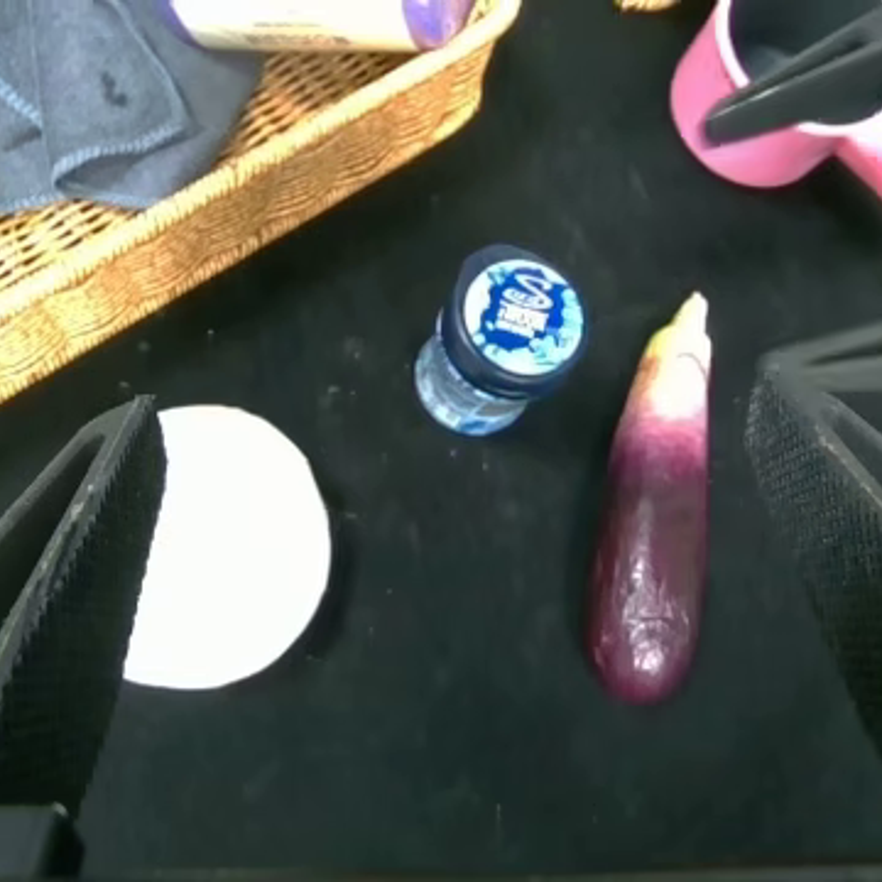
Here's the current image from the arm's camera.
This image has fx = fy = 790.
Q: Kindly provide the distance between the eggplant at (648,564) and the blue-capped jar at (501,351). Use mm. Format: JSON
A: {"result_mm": 99}
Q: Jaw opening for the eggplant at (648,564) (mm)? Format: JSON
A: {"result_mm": 36}
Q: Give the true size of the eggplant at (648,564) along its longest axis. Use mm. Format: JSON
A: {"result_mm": 149}
